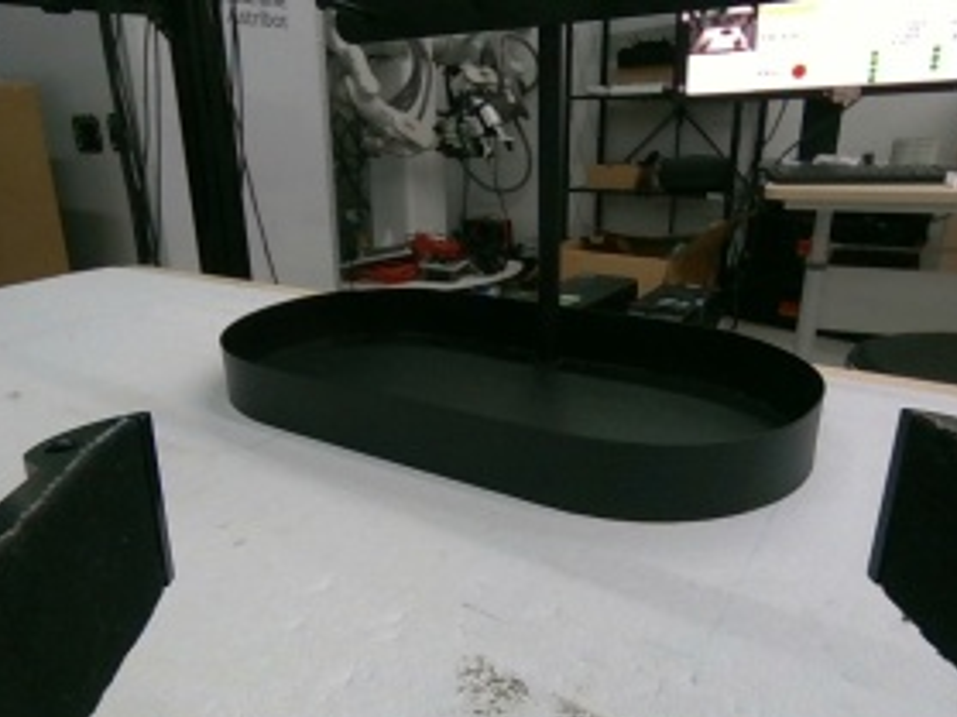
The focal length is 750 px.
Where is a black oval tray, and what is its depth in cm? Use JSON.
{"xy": [536, 403], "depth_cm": 36.2}
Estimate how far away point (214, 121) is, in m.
1.455
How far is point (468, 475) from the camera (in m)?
0.286
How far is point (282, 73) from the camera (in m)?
2.475
